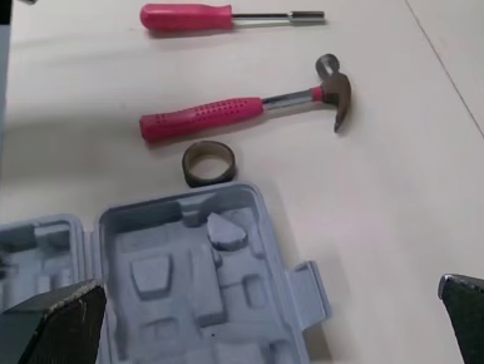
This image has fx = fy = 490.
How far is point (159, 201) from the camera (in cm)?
35.4
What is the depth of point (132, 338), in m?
0.312
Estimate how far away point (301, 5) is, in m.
0.484
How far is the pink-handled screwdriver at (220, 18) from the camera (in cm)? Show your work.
True size ≈ 17.4 cm
Edges: (141, 18), (324, 18)
Size in the image = 324 - 141 = 183 px
Distance from the camera = focal length · true size / size in the image = 490 · 17.4 / 183 = 46.6 cm
